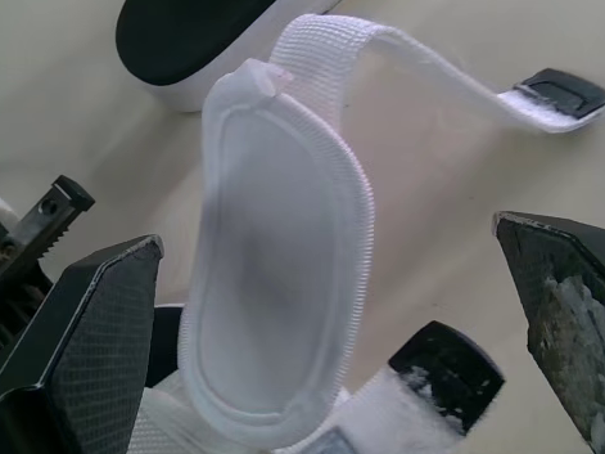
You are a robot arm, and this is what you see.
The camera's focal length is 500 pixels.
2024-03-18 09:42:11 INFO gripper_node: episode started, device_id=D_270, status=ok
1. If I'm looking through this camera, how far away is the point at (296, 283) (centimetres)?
10.8
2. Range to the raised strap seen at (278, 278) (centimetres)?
11.2
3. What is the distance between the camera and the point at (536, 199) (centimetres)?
13.5
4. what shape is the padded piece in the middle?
it's a long rounded oval.
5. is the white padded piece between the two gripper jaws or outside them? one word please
between
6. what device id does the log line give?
the device id in the log is D_270.
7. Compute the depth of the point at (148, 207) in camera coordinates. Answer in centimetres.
21.0
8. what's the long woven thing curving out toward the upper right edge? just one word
strap
